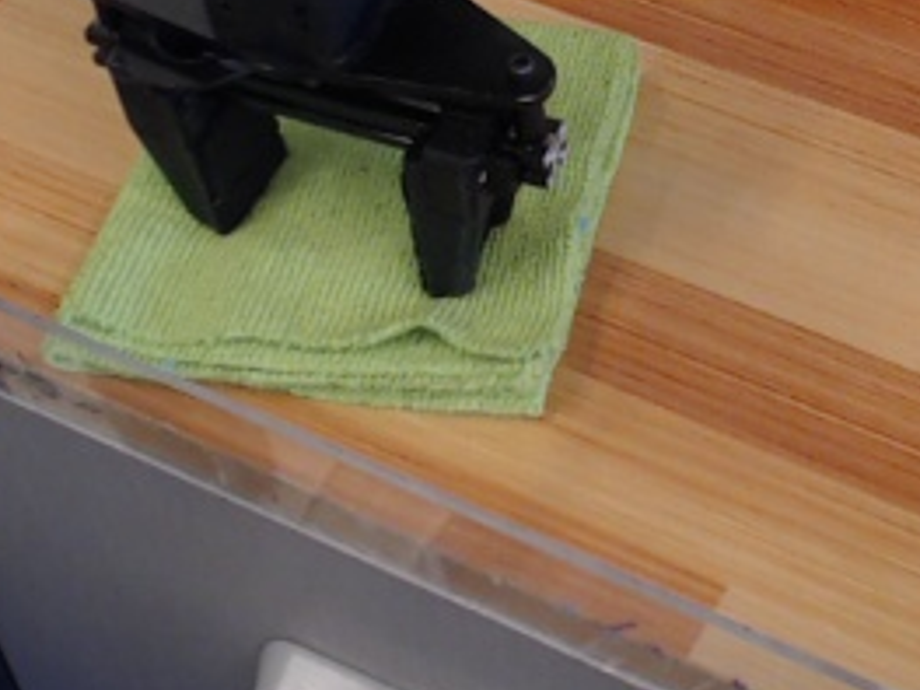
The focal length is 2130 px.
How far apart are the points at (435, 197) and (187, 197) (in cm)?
6.6
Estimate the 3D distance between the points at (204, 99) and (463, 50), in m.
0.064
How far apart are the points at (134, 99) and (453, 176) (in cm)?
6.9
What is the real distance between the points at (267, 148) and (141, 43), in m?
0.049
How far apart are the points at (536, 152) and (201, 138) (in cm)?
7.5
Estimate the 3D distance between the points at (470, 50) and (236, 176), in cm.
8.1
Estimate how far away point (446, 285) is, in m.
0.435
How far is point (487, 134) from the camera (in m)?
0.405
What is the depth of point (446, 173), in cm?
40.2
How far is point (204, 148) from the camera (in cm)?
43.4
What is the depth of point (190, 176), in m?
0.436
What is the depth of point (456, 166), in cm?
40.1
